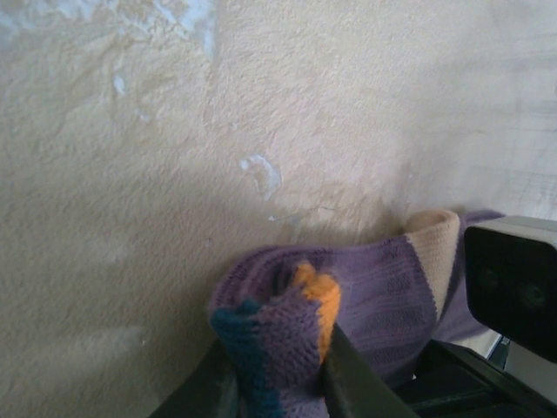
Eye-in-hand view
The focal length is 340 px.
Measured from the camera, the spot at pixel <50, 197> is 0.059 m away.
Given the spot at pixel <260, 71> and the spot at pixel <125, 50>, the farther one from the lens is the spot at pixel <260, 71>.
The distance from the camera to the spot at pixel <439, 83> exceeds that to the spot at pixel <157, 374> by 0.067 m.
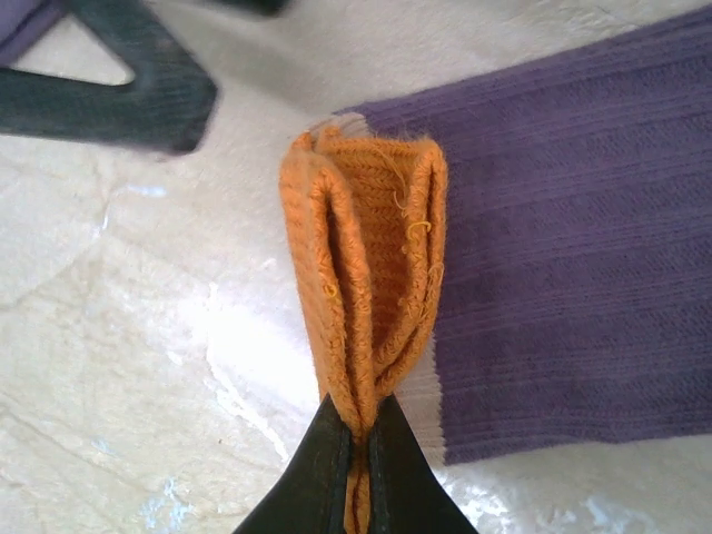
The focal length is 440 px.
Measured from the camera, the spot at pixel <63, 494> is 0.148 m away.
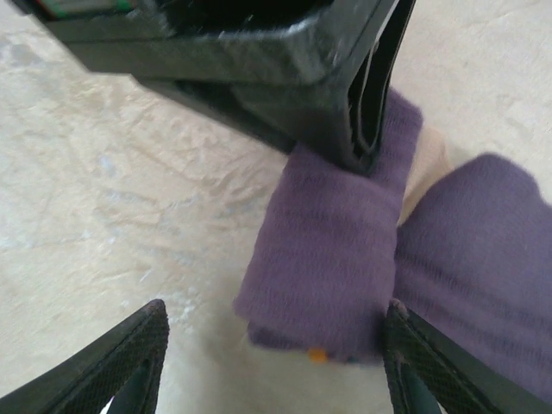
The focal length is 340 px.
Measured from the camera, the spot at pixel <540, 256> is 0.123 m away.
